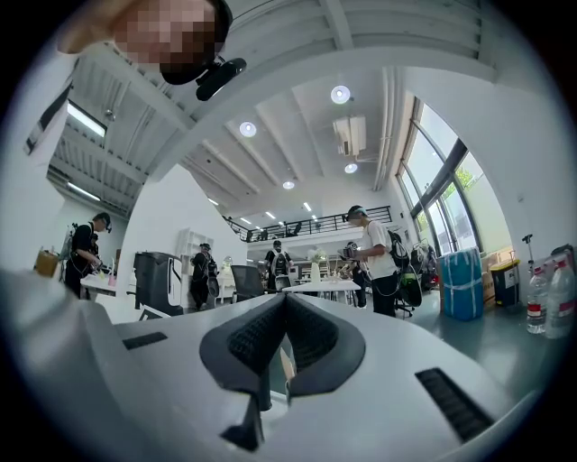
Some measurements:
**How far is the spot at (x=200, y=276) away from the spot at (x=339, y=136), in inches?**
About 229.5 inches.

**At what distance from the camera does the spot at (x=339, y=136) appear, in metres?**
About 4.074 metres.

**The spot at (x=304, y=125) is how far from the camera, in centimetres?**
About 452.6 centimetres.

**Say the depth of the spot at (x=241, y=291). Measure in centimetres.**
About 147.2 centimetres.

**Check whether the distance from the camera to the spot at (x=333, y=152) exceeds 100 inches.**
Yes.

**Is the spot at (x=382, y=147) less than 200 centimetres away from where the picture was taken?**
No.

